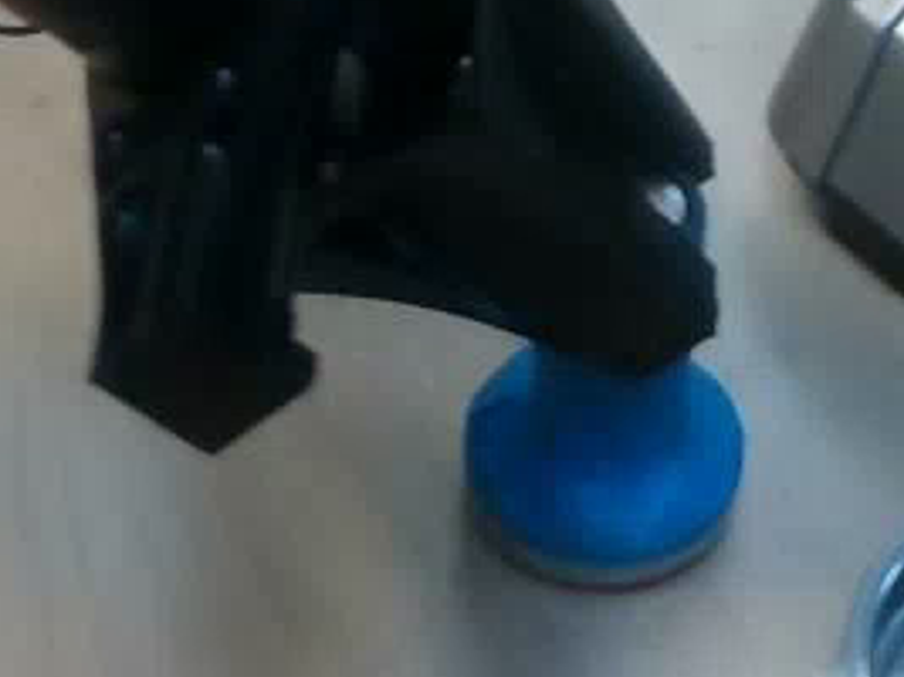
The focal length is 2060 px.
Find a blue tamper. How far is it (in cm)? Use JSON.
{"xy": [600, 475], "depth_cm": 35.6}
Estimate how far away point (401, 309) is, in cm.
40.6
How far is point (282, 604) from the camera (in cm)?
36.8
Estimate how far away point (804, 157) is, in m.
0.40
